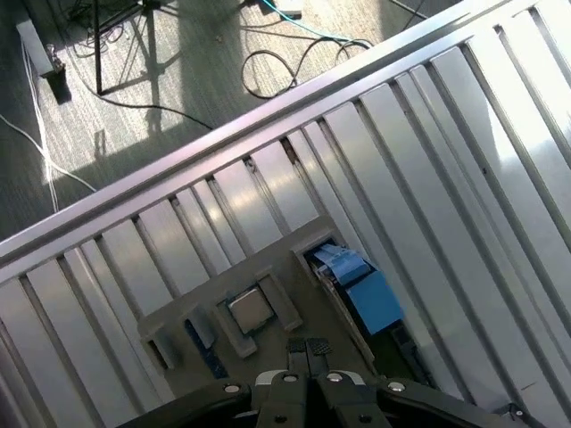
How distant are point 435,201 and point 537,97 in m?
0.147

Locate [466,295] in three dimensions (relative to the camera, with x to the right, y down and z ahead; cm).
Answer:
(17.6, 7.5, 33.9)

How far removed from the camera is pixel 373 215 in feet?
1.122

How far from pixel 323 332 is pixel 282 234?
0.098m

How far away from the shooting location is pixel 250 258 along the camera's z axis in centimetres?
32.7

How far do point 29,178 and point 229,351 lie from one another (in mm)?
1200

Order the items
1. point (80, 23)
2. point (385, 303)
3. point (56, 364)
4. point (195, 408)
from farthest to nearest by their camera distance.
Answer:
point (80, 23) → point (56, 364) → point (385, 303) → point (195, 408)

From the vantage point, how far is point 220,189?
0.344 metres

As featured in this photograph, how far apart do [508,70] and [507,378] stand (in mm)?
301

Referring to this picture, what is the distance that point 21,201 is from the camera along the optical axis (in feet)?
3.856

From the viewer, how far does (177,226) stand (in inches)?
13.21

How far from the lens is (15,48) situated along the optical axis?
3.879 feet

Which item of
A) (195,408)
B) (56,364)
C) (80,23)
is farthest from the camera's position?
(80,23)

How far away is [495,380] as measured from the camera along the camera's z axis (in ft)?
1.101

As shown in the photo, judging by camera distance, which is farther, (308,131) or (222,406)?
(308,131)

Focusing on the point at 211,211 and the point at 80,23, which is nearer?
the point at 211,211

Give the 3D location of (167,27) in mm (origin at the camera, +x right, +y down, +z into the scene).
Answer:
(-395, -649, 1192)

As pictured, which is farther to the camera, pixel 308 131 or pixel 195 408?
pixel 308 131

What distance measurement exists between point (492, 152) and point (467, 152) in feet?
0.085

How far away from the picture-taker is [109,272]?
333 mm

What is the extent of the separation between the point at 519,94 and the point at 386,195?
0.168 metres

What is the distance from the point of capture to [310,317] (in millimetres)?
323

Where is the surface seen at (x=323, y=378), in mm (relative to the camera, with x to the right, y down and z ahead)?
(13, 53, 115)
